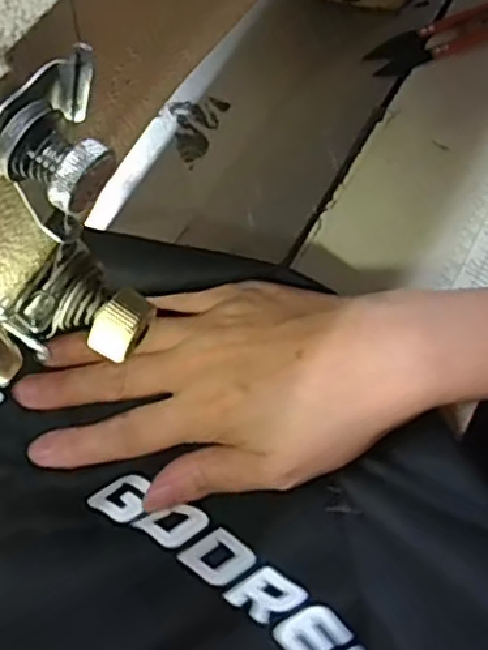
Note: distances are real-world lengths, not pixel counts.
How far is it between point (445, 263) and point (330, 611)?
6.55 inches

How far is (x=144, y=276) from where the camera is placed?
339mm

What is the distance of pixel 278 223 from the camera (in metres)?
0.38

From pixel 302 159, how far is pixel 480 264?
0.11 m

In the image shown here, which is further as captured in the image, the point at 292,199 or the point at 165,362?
the point at 292,199

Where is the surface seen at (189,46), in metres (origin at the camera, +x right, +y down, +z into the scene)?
(-0.015, -0.075, 0.190)

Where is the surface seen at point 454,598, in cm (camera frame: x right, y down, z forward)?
(7.8, 9.7, 30.3)

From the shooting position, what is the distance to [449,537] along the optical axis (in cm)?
30.7

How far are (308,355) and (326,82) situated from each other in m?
0.18

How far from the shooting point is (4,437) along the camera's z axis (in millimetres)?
340

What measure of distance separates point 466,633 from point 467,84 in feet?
0.88

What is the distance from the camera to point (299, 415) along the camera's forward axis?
0.997ft

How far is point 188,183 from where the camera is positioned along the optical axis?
15.02 inches

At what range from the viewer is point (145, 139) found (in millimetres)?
383

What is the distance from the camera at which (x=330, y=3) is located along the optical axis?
41.8 centimetres

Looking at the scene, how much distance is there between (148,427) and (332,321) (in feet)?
0.29

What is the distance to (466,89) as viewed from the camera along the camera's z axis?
40.2cm

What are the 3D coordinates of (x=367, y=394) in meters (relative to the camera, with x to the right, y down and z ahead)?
(0.047, 0.025, 0.298)

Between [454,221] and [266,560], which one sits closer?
[266,560]

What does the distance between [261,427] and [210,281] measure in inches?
2.83

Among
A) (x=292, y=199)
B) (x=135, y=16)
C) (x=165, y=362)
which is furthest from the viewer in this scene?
(x=292, y=199)

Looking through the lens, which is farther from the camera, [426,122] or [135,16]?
[426,122]

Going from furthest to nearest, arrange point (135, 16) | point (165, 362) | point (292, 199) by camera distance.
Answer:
point (292, 199) → point (165, 362) → point (135, 16)
